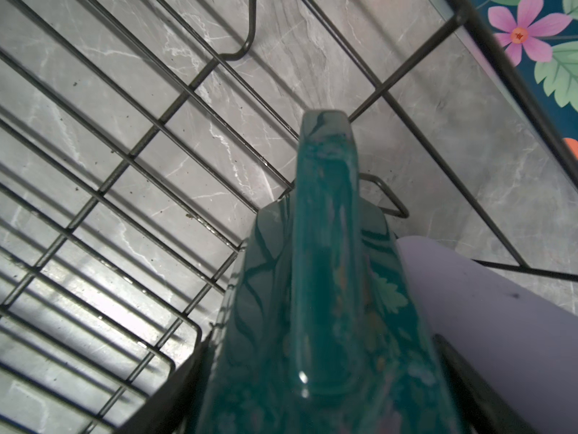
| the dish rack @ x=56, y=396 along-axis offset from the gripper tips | 3.1cm |
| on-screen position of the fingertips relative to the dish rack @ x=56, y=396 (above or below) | above |
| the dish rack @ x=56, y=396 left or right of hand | left |
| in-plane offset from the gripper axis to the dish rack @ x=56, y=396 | left by 17.4cm, down by 8.8cm |
